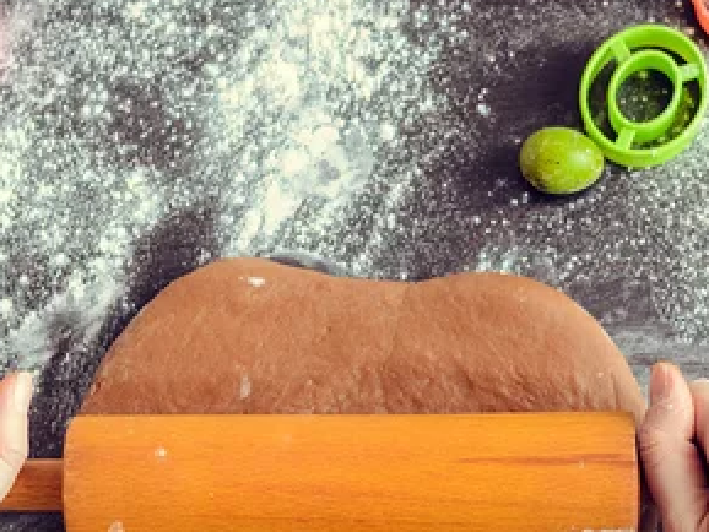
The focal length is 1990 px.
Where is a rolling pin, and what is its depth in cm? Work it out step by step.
Pixel: (339, 481)
Opposite edges: (11, 491), (639, 481)
Apparent size = sqrt((639 - 11)^2 + (491 - 481)^2) = 628 px
True size ≈ 23.4 cm
Depth = focal length * true size / apparent size = 1990 * 23.4 / 628 = 74.1 cm
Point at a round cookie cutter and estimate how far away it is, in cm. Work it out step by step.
Pixel: (636, 64)
Opposite edges: (629, 167), (661, 25)
Apparent size = sqrt((661 - 629)^2 + (167 - 25)^2) = 146 px
True size ≈ 6.3 cm
Depth = focal length * true size / apparent size = 1990 * 6.3 / 146 = 85.9 cm
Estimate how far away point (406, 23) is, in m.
0.872
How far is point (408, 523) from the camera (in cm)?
74.2
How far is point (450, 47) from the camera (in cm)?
86.9
